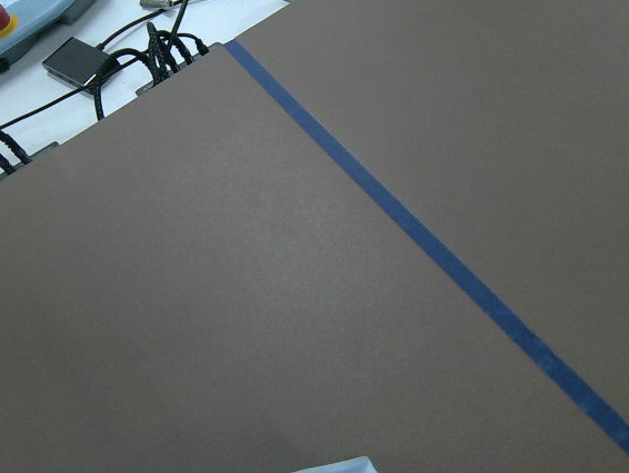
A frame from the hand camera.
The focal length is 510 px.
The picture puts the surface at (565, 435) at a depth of 0.219 m.
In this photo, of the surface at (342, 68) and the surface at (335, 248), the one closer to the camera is the surface at (335, 248).
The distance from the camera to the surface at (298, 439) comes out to 0.232 m.
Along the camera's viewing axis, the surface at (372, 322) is 0.253 m out.
